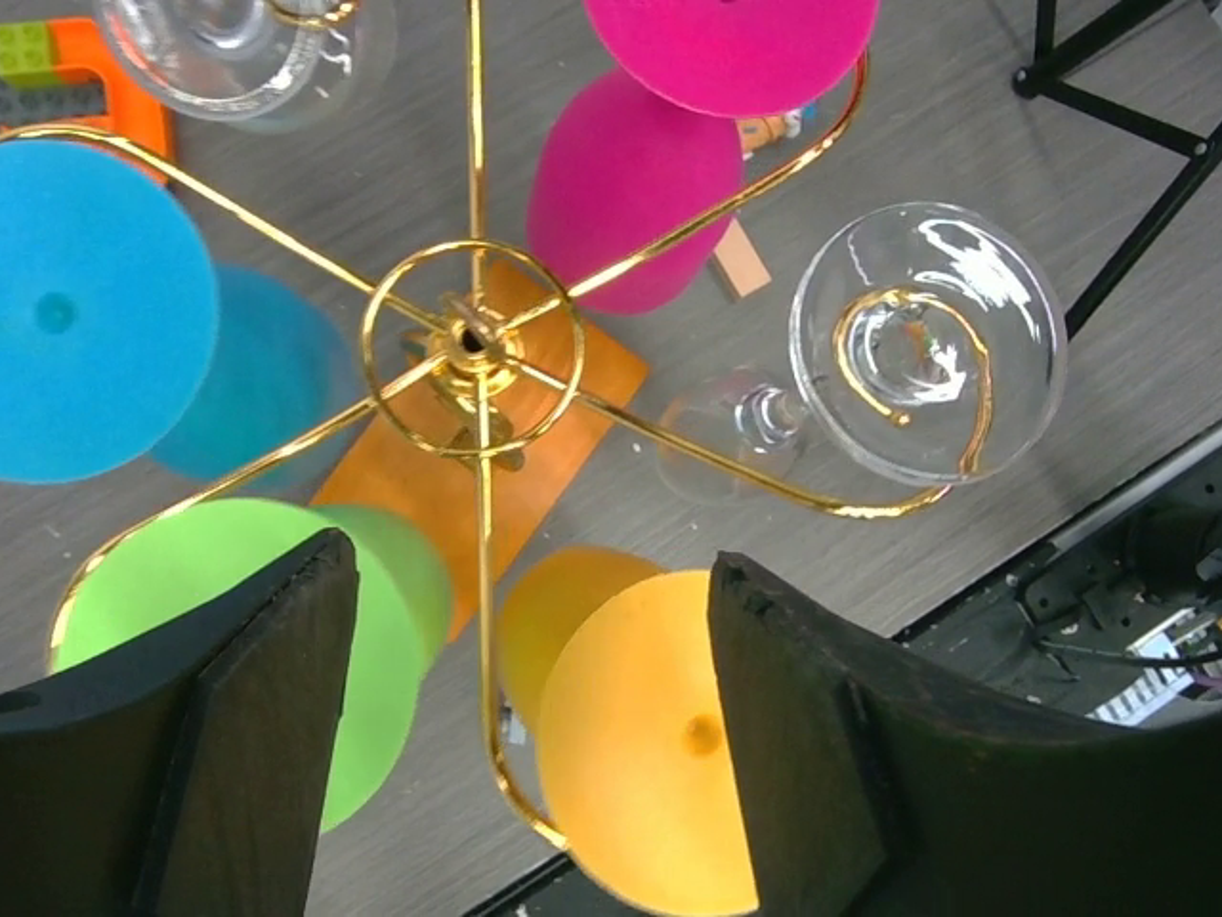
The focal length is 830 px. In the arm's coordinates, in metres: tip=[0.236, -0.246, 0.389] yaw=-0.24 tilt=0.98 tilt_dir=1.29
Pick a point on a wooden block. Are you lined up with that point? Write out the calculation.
Wooden block: at (396, 478)
Where the gripper would land if it went straight down: (504, 555)
Gap right in the picture ≈ -0.066 m
Gap up in the picture ≈ 0.046 m
Picture right, in the arm's axes = (cos(yaw), sin(yaw)) = (cos(-0.24), sin(-0.24)) = (0.971, -0.238)
Picture up, in the arm's axes = (-sin(yaw), cos(yaw)) = (0.238, 0.971)
Move = gap right × picture right + gap up × picture up = -0.066 × (0.971, -0.238) + 0.046 × (0.238, 0.971) = (-0.053, 0.060) m
Target = tip + move = (0.236, -0.246) + (-0.053, 0.060) = (0.183, -0.186) m
Distance to move = √((-0.053)² + 0.060²) = 0.080 m
Lined up (within 0.02 m)? 0.080 ≥ 0.02, so no
